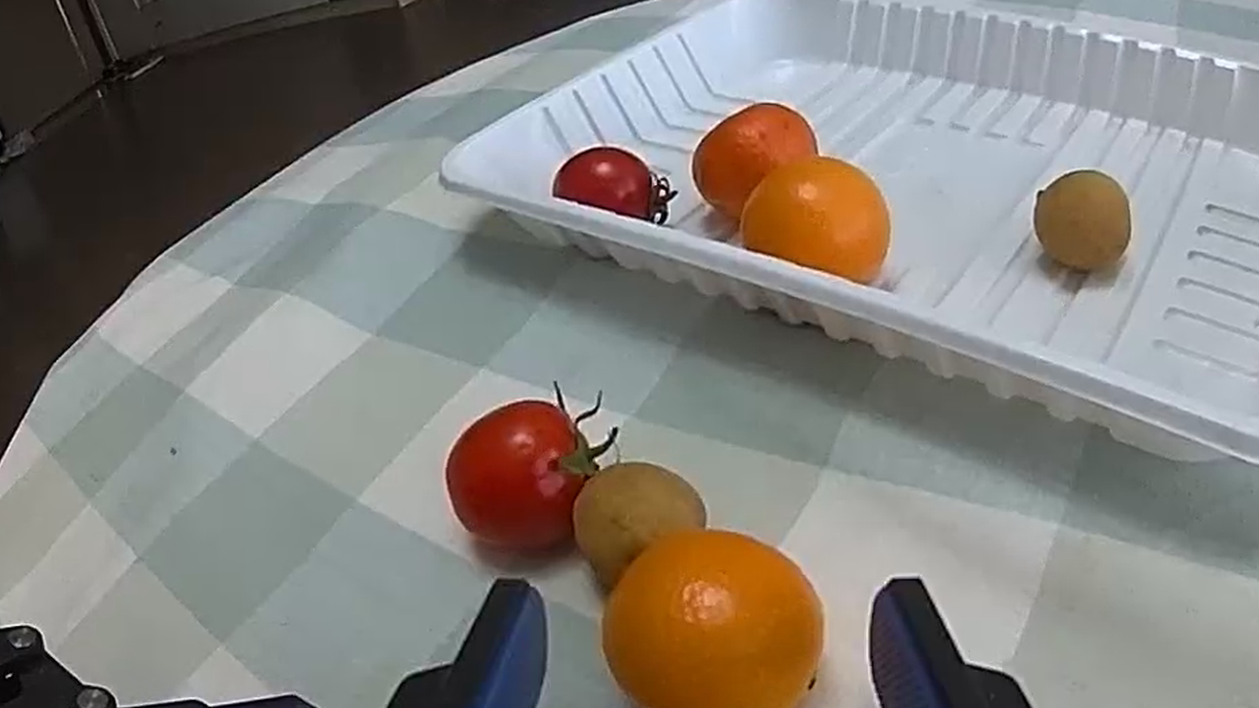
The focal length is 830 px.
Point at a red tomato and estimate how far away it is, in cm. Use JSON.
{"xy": [517, 473], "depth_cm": 16.8}
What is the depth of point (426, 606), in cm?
17.6
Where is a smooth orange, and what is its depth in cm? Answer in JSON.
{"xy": [712, 634], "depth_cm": 12.6}
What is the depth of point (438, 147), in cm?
34.9
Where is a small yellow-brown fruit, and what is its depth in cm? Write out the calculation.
Location: (638, 520)
Edges: (579, 548), (682, 477)
Size in the image = √((682 − 579)² + (548 − 477)²) = 125 px
Actual size ≈ 2.5 cm
Depth = focal length × actual size / size in the image = 830 × 2.5 / 125 = 16.6 cm
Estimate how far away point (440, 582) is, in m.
0.18
